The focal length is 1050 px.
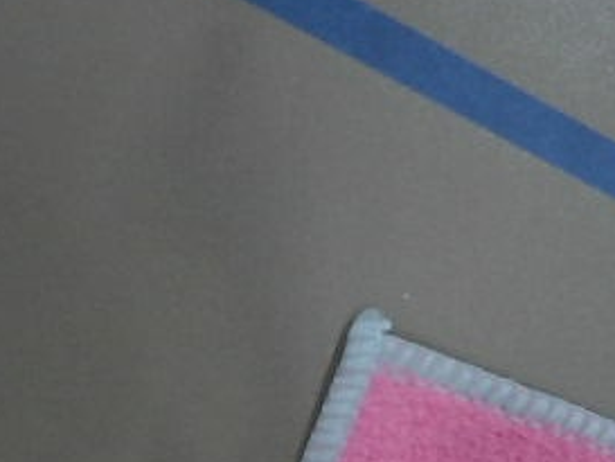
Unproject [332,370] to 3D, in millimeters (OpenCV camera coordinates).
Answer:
(5, 26, 191)

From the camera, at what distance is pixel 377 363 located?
0.628 feet

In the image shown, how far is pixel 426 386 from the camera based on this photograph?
0.638 feet

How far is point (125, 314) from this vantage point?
0.589ft

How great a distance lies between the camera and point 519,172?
0.203 m

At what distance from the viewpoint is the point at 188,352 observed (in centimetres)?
18.2

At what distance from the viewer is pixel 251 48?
0.617 ft

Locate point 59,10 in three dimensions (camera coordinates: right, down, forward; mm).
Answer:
(-42, -37, 178)

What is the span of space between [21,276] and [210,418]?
0.134 feet

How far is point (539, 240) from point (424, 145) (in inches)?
1.18

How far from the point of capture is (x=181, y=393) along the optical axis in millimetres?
182

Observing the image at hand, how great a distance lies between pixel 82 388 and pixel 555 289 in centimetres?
9.3

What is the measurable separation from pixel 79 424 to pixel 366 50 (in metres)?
0.085

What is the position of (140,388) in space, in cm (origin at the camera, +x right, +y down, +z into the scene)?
(-2.9, 2.7, 18.0)

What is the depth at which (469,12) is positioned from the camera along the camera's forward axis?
20.2cm

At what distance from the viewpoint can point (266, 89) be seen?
0.189 metres

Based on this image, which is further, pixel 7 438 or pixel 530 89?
pixel 530 89

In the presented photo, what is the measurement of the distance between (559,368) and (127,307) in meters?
0.086

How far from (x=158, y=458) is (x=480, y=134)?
0.280 ft

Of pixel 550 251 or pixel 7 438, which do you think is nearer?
pixel 7 438
